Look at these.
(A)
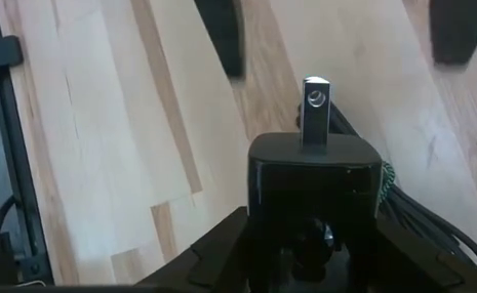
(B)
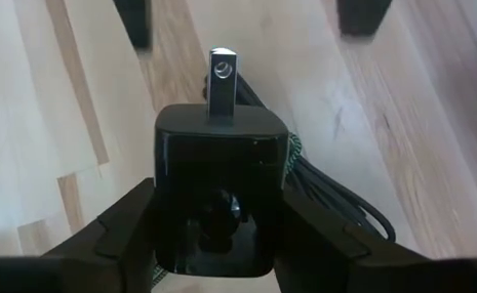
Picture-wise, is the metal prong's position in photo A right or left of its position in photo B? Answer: right
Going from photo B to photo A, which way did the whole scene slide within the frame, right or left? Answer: right
